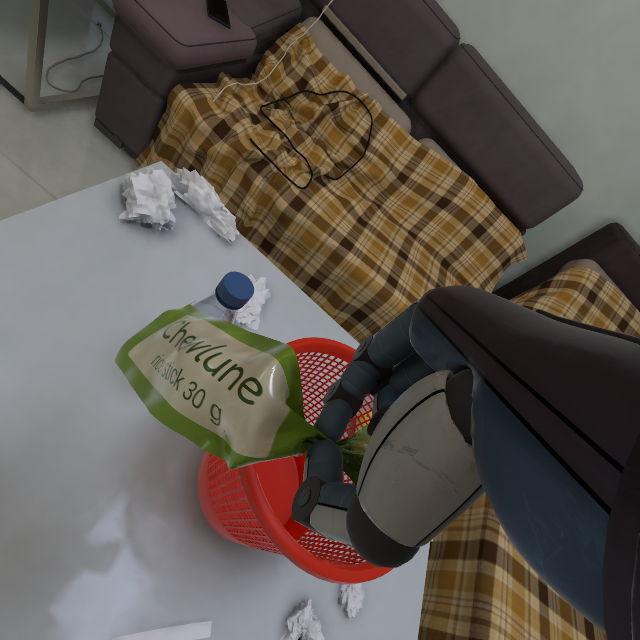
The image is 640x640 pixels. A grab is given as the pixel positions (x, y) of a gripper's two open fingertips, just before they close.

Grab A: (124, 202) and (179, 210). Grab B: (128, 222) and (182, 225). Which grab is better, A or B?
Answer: A

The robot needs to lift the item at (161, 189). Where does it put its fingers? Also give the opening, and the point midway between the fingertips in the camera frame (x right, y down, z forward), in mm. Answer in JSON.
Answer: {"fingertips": [[121, 188], [177, 204]], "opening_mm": 85, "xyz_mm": [-275, -199, 590]}

